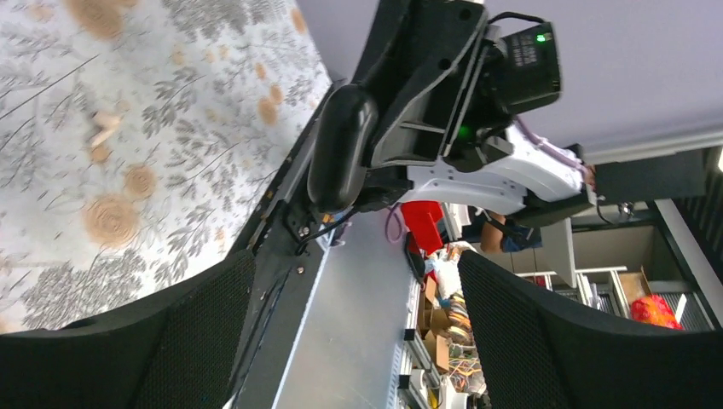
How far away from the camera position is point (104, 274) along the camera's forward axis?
0.892 feet

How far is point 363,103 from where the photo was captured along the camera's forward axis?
17.3cm

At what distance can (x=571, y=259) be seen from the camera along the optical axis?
97.9cm

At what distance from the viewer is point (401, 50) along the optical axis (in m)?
0.242

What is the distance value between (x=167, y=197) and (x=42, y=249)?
106 millimetres

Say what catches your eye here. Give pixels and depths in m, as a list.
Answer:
- case [341, 145]: 0.173 m

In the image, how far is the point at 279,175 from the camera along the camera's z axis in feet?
1.634

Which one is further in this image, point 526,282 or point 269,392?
point 269,392

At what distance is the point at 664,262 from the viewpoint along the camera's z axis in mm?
3884

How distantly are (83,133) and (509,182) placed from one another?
0.500 meters

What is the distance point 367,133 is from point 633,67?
697 millimetres

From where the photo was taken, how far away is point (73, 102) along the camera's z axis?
27.0cm

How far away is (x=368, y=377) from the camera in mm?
652

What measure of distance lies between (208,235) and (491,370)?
32.4 centimetres

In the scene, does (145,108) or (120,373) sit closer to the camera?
(120,373)

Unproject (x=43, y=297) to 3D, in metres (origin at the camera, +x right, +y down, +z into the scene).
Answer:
(-0.208, 0.058, 0.235)

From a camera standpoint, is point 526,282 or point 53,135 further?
point 53,135

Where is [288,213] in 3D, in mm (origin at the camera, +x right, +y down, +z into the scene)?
(-100, 7, 490)
